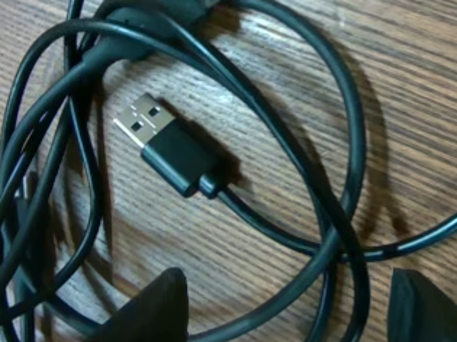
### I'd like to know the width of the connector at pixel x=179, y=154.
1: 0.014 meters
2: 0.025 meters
1: 0.014 meters

